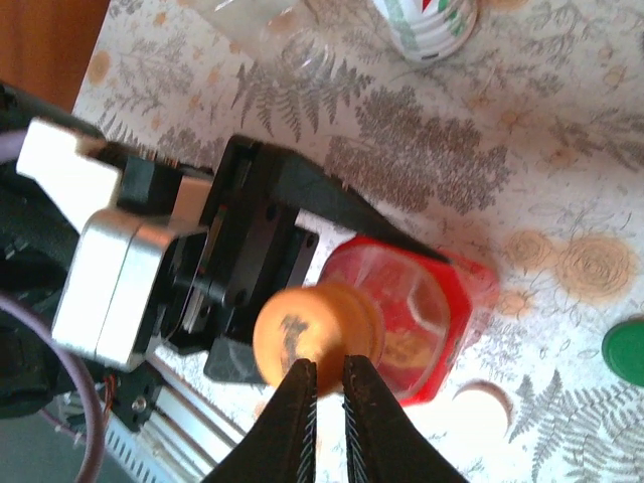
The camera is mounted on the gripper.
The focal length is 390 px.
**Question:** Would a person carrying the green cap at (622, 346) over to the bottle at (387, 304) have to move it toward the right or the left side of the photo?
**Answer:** Left

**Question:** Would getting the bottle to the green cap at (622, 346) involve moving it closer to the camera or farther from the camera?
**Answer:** Farther

